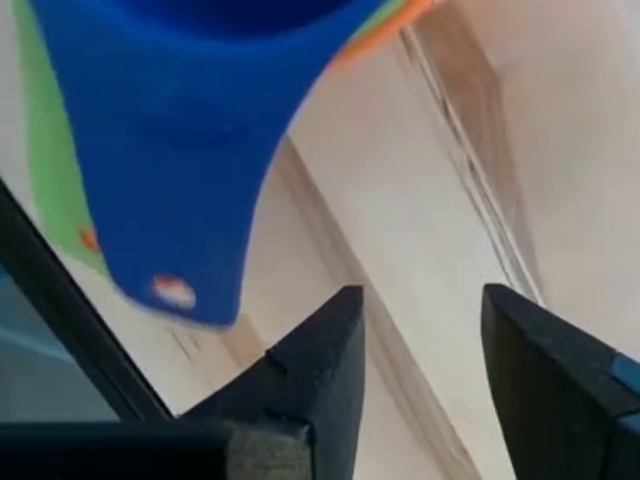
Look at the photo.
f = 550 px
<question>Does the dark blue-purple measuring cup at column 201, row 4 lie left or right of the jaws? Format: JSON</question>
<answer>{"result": "left"}</answer>
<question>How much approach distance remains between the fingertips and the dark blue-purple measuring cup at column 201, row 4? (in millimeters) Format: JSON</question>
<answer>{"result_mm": 11}</answer>
